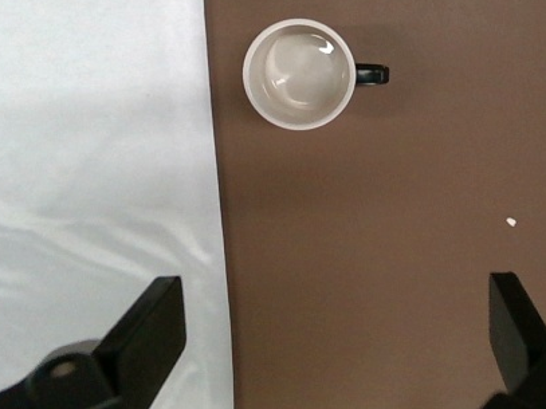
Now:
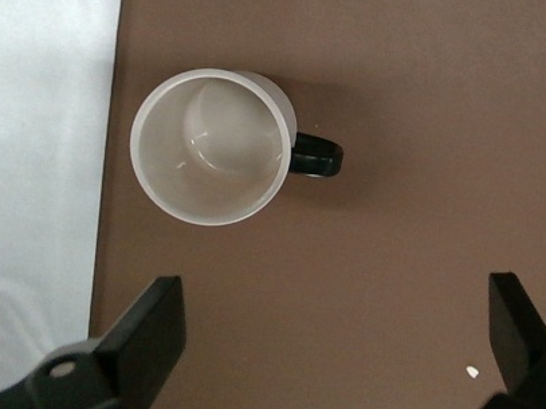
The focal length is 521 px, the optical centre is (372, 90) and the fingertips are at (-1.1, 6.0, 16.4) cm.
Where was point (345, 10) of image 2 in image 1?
out of view
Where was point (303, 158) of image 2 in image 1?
[363, 74]
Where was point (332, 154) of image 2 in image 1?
[382, 68]
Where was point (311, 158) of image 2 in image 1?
[368, 72]
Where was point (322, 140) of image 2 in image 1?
[370, 64]
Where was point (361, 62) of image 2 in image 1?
[388, 3]
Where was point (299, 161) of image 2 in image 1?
[360, 76]
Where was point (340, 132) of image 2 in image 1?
[382, 57]
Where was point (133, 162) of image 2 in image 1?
[248, 93]
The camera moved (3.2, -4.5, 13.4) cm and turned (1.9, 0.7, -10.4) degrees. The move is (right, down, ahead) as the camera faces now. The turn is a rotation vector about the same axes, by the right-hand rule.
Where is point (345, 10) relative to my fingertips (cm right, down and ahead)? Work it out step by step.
Same point in image 1: out of view, so can't triangulate
Estimated depth: about 39.0 cm
Right of the camera = (x - centre x) * depth / focal length = (345 - 372) * 39.0 / 521 = -2.0 cm
Down from the camera = (y - centre y) * depth / focal length = (10 - 90) * 39.0 / 521 = -6.0 cm
From the fingertips = (right, down, depth) - fingertips = (-2.0, -6.0, 39.0) - (-1.1, 6.0, 16.4) = (-0.9, -12.0, 22.6) cm
Between the fingers? no
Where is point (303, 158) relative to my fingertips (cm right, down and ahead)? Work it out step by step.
Same point in image 1: (363, 74)
Lens distortion: small
With the camera's turn undone = (363, 74) rotated by (-1.9, -0.7, 10.4) degrees = (358, 89)
Disparity in y = 89 - 158 = -69 px
Pixels from centre = 89 - 90 = -1 px
Depth = (focal length * move down - pixels from centre * move ahead) / disparity = (521 * (-4.5) - (-1) * 13.4) / (-69) = (-2344.5 - (-13.4)) / (-69) = -2331.1 / (-69) = 33.8 cm
Right of the camera = (x - centre x) * depth / focal length = (303 - 372) * 33.8 / 521 = -4.5 cm
Down from the camera = (y - centre y) * depth / focal length = (158 - 90) * 33.8 / 521 = 4.4 cm
From the fingertips = (right, down, depth) - fingertips = (-4.5, 4.4, 33.8) - (-1.1, 6.0, 16.4) = (-3.4, -1.6, 17.4) cm
Between the fingers? no
